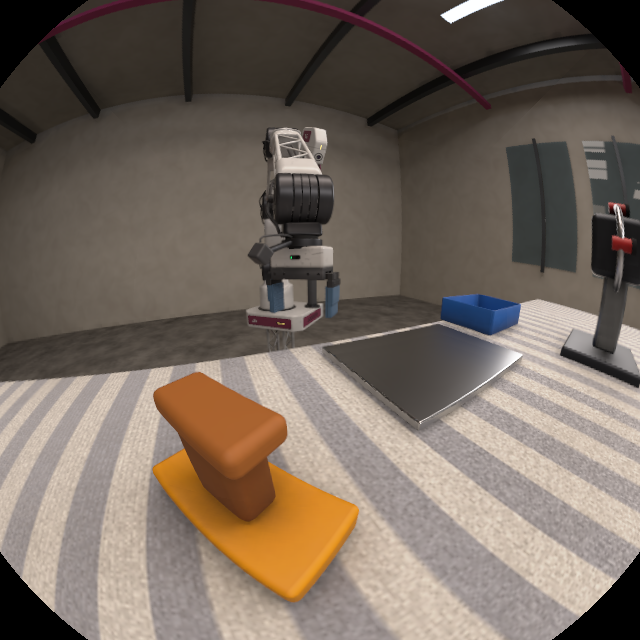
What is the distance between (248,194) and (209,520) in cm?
459.6

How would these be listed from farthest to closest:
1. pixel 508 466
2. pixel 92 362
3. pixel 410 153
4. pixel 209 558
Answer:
pixel 410 153 > pixel 92 362 > pixel 508 466 > pixel 209 558

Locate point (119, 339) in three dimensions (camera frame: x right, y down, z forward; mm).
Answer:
(-2959, 288, 2635)

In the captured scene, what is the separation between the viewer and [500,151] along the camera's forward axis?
8.473ft

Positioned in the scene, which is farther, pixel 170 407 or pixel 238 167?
pixel 238 167

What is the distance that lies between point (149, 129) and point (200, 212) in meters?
2.172

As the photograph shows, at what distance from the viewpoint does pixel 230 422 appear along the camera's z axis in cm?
8.0

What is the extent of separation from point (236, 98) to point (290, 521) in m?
5.618

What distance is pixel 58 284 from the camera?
250.8 centimetres

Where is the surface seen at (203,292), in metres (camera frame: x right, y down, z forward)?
(-2.102, -0.496, 3.931)

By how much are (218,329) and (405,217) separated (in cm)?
486.2

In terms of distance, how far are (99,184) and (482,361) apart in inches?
212.53

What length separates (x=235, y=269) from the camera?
13.392ft

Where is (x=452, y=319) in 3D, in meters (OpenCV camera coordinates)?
(0.337, -0.001, 0.541)

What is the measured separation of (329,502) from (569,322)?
102.5 centimetres

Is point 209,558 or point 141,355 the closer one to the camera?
point 209,558

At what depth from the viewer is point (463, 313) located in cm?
50.8

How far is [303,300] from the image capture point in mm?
4804

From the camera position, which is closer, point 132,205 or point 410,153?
point 132,205

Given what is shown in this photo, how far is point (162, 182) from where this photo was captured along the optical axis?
3.063 metres

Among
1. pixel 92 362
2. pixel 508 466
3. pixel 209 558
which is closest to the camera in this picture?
pixel 209 558

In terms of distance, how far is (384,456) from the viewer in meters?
0.174

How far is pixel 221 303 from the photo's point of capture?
4.124 meters
